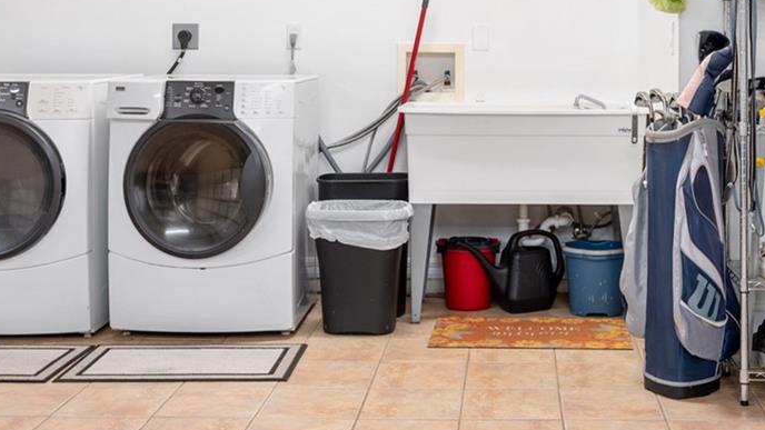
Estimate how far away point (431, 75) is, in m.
5.224
